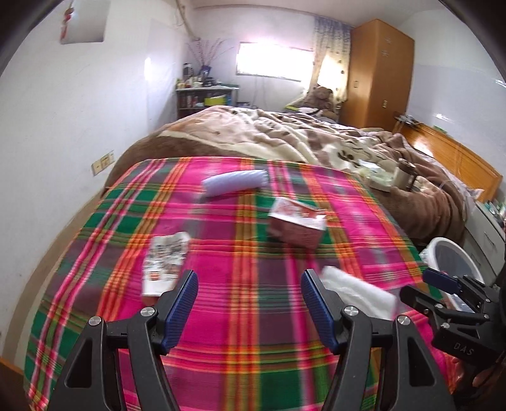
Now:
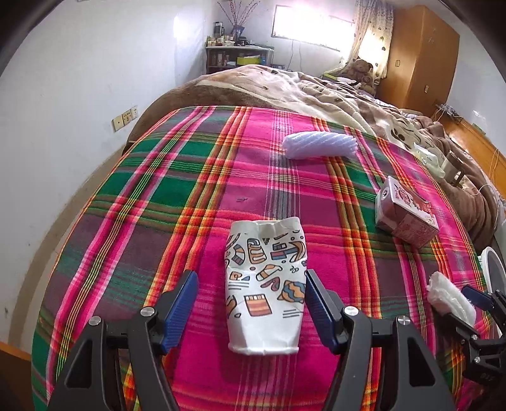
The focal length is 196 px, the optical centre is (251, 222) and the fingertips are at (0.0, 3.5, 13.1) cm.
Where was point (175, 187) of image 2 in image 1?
[129, 222]
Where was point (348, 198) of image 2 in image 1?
[246, 219]
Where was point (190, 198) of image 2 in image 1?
[137, 228]
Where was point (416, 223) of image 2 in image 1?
[298, 228]
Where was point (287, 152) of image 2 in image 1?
[206, 191]
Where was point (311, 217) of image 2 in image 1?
[212, 234]
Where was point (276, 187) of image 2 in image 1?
[192, 217]
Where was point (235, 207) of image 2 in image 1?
[162, 232]
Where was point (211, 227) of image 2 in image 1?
[147, 243]
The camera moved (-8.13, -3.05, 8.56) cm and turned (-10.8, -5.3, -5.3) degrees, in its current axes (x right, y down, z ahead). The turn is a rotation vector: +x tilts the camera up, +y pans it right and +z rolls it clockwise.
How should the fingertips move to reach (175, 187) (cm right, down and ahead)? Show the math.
Match in image 1: (129, 222)
Lens distortion: too large to triangulate
Depth ~ 17.4 cm
Right of the camera ~ -7.2 cm
Down from the camera ~ -3.3 cm
Offset = (right, down, depth) - fingertips = (-7.2, -3.3, 17.4) - (0.0, 3.5, 13.1) = (-7.2, -6.8, 4.3) cm
Between the fingers? no
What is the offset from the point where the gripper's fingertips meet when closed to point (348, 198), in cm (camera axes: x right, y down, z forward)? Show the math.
Match in image 1: (246, 219)
Lens distortion: too large to triangulate
Depth ~ 18.8 cm
Right of the camera ~ 10.3 cm
Down from the camera ~ -2.6 cm
Offset = (right, down, depth) - fingertips = (10.3, -2.6, 18.8) - (0.0, 3.5, 13.1) = (10.3, -6.1, 5.7) cm
Between the fingers? no
